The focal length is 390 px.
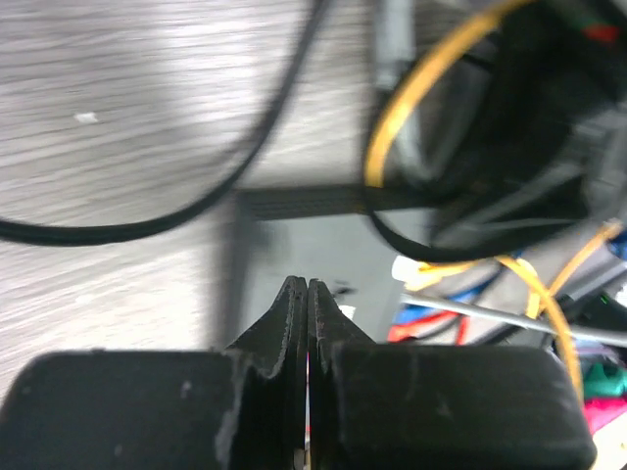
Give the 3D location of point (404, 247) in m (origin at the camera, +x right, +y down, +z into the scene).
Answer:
(0.044, 0.005, 0.187)

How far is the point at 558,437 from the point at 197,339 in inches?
7.37

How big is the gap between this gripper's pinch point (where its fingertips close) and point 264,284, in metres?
0.02

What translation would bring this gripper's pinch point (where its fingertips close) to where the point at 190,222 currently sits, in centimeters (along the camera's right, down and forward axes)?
(-4.8, -2.4, 1.1)

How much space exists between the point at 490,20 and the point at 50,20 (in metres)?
0.15

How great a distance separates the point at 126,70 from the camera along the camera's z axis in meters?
0.12

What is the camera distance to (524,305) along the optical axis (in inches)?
16.93

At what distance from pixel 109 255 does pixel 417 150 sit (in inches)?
6.23

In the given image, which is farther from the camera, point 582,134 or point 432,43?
point 432,43

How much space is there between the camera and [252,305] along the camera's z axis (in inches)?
6.54

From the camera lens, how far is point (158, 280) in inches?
6.55

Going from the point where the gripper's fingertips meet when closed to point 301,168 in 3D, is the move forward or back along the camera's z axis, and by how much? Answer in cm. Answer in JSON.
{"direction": "forward", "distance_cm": 2.7}

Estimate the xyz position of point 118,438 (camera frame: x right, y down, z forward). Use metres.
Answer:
(-0.015, 0.016, 0.029)

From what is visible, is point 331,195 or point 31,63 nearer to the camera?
point 31,63

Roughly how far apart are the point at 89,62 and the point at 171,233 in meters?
0.07

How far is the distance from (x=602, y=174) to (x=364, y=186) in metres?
0.10

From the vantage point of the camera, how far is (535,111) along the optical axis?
152 mm

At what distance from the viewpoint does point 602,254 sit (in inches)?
19.20

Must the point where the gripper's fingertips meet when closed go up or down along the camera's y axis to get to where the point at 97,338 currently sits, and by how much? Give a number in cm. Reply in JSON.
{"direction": "down", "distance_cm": 2.6}

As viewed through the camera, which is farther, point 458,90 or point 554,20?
point 458,90

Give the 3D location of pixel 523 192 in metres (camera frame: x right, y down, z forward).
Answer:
(0.086, -0.018, 0.156)

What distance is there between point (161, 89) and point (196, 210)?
0.05 metres

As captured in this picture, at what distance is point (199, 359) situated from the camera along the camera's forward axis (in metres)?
0.03

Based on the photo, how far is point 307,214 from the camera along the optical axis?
15.8cm

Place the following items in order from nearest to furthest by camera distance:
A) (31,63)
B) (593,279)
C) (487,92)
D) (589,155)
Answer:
(31,63) → (589,155) → (487,92) → (593,279)

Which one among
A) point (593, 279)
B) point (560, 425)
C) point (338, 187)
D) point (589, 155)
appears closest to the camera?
point (560, 425)

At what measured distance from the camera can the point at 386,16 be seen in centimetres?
15.9
